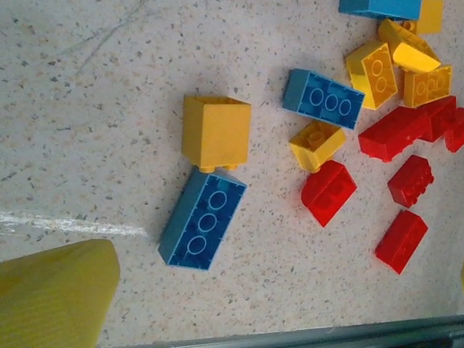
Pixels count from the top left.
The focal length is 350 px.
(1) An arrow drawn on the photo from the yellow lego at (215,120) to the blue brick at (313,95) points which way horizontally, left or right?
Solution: Right.
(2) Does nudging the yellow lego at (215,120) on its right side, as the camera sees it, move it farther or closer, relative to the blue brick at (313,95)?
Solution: Farther.
